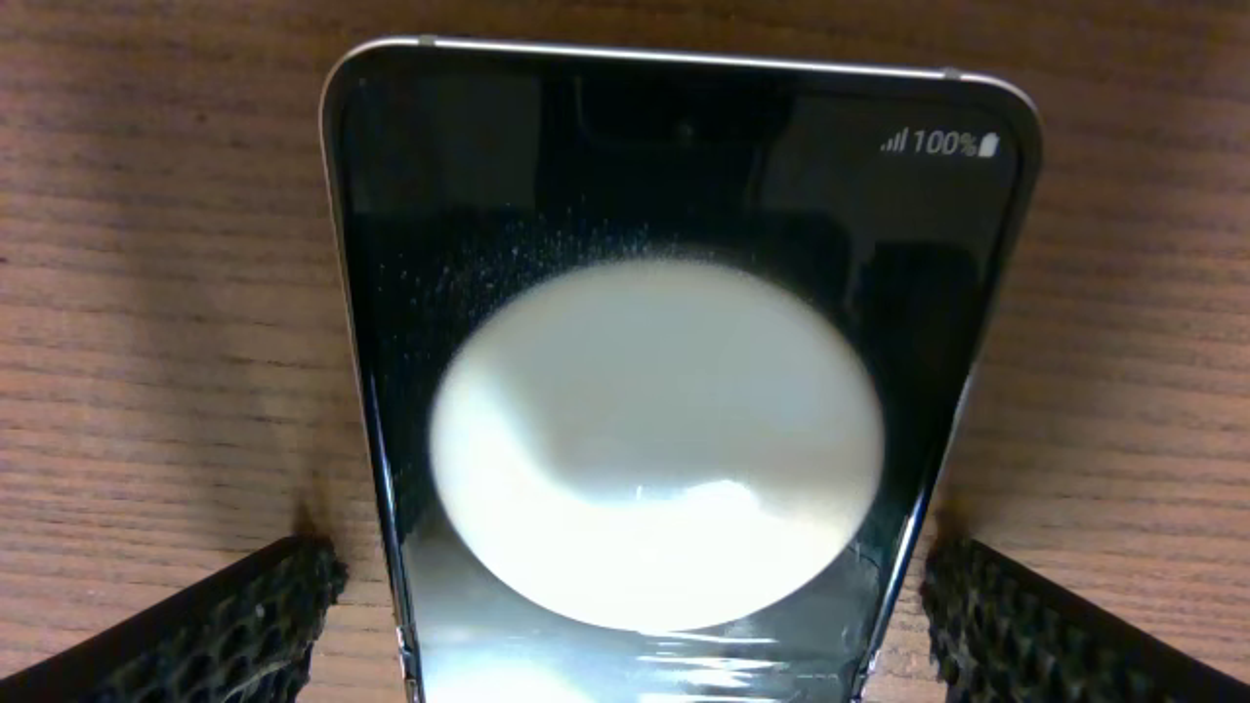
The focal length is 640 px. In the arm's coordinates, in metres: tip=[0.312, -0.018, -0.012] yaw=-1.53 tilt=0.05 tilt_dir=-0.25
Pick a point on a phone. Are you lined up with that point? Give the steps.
Phone: pixel (645, 254)
Where the gripper would land: (623, 576)
Gap right in the picture ≈ 0.002 m
Gap up in the picture ≈ 0.051 m
Picture right, in the arm's axes = (cos(yaw), sin(yaw)) = (cos(-1.53), sin(-1.53)) = (0.041, -0.999)
Picture up, in the arm's axes = (-sin(yaw), cos(yaw)) = (0.999, 0.041)
Move = gap right × picture right + gap up × picture up = 0.002 × (0.041, -0.999) + 0.051 × (0.999, 0.041) = (0.051, 0.000) m
Target = tip + move = (0.312, -0.018) + (0.051, 0.000) = (0.363, -0.018) m
Distance to move = √(0.051² + 0.000²) = 0.051 m
Lined up (within 0.02 m)? 0.051 ≥ 0.02, so no
